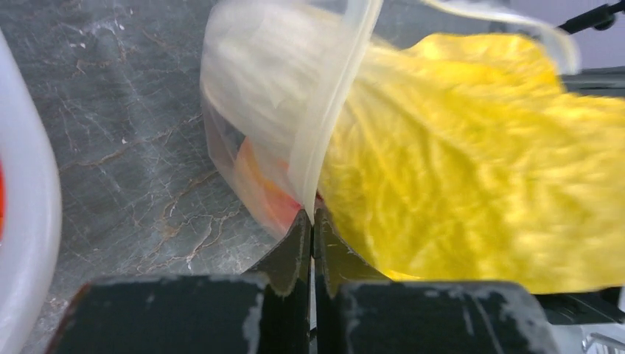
[INFO] how much farther point x=51, y=115 is than point x=135, y=292: 7.4 inches
[INFO] point x=77, y=22 depth (from camera): 9.1 inches
[INFO] point x=185, y=262 z-depth: 10.1 inches
[INFO] point x=368, y=96 depth (from camera): 6.0 inches
[INFO] measured depth of point x=82, y=211: 8.8 inches
[INFO] point x=269, y=263 camera distance: 3.4 inches
[INFO] point x=185, y=262 → point x=368, y=96 length: 7.8 inches
